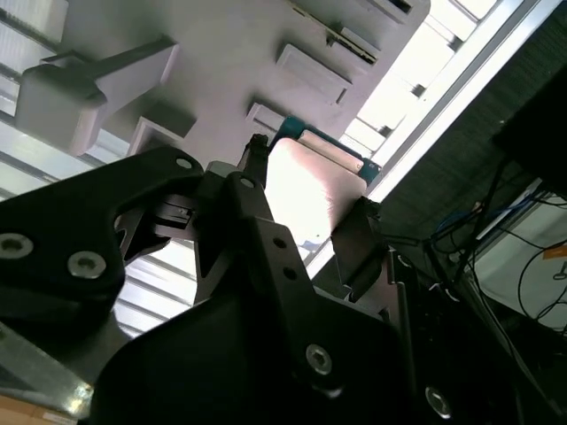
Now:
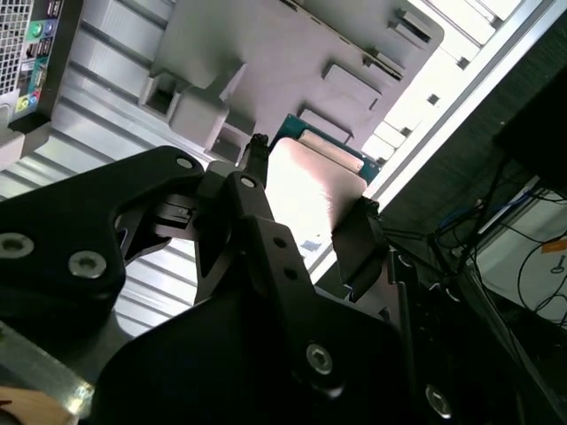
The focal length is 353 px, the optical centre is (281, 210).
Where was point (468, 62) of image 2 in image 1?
[462, 42]
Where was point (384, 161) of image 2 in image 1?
hidden
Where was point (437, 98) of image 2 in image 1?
[423, 89]
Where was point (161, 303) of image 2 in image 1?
hidden
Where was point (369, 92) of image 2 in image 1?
[336, 80]
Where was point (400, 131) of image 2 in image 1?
[379, 130]
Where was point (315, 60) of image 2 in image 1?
[267, 40]
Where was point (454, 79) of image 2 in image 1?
[445, 64]
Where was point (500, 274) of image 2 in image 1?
[500, 280]
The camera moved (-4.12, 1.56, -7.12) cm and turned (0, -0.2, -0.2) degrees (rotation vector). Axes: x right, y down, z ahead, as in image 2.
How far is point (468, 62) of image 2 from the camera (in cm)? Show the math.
Same point in image 1: (462, 42)
Lens distortion: small
Without the rotation = (462, 42) rotated by (0, 0.2, 0.2) degrees = (464, 42)
Parallax in y = 42 − 62 = -20 px
Pixels from centre = 42 − 210 = -168 px
Depth = (focal length × move down − pixels from centre × move ahead) / parallax = (353 × 1.56 − (-168) × (-7.12)) / (-20) = (550.68 − 1196.16) / (-20) = -645.48 / (-20) = 32.3 cm
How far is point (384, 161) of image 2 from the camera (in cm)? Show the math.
Same point in image 1: hidden, so can't triangulate
Depth by eye ≈ 38.6 cm
